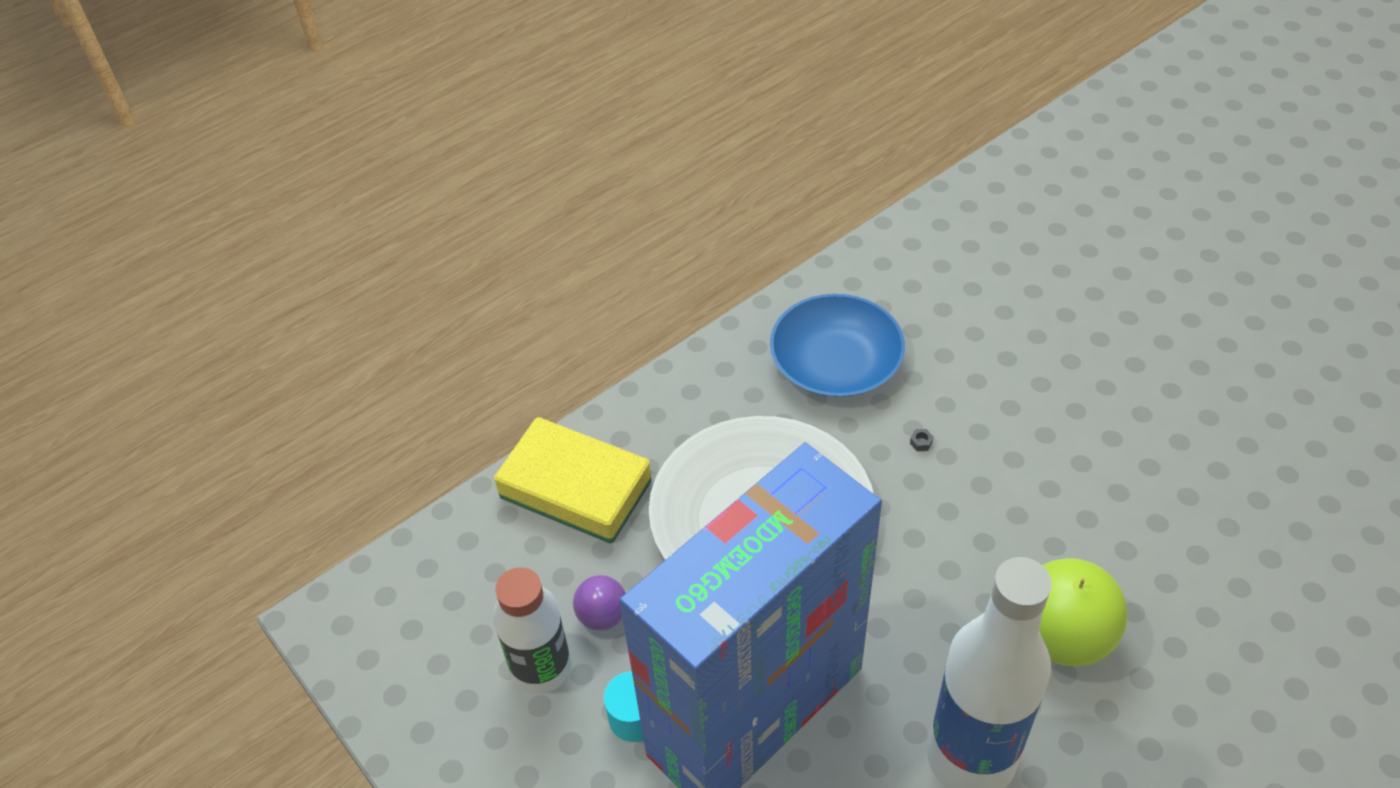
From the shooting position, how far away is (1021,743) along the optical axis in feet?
2.72

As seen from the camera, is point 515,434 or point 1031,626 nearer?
point 1031,626

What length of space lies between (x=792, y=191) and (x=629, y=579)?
139.9 centimetres

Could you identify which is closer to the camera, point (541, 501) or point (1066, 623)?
point (1066, 623)

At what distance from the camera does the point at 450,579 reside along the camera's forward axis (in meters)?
1.00

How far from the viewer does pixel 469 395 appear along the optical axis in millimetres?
2035

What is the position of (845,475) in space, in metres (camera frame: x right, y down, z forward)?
(0.086, 0.048, 0.786)

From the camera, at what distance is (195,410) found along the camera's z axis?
6.687 feet

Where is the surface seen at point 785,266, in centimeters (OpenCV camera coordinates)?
(14.0, -20.9, 218.0)

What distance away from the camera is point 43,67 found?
2.59 m

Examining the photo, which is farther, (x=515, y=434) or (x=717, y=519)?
(x=515, y=434)

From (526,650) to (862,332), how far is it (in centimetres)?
41.8

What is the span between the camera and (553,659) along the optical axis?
91.4 centimetres

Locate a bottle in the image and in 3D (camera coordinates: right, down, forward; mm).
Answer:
[993,683], at (169, 167, 766)

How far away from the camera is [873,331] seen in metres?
1.13

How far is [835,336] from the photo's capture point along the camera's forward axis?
1134mm

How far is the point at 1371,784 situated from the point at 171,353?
5.947 feet

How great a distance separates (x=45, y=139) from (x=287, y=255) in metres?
0.61
